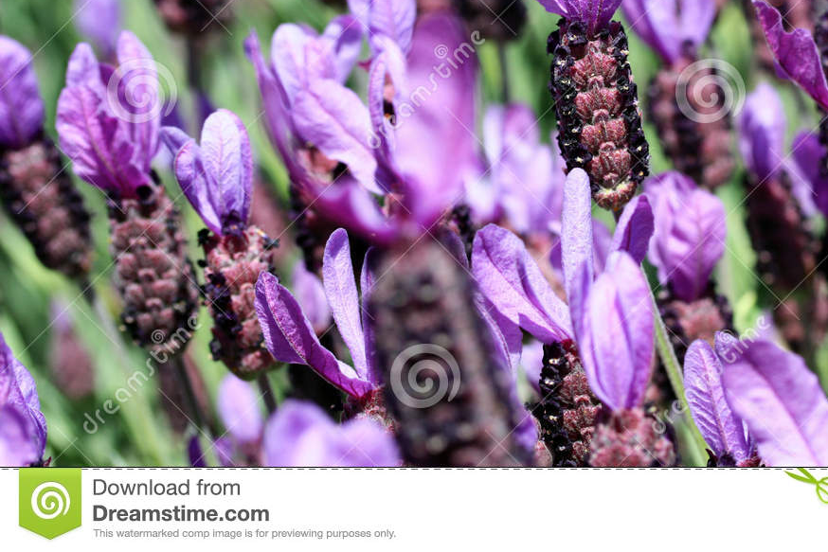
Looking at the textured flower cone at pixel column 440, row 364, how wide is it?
roughly 1.2 cm

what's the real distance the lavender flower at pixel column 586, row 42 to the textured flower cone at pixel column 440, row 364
roughly 4.7 cm

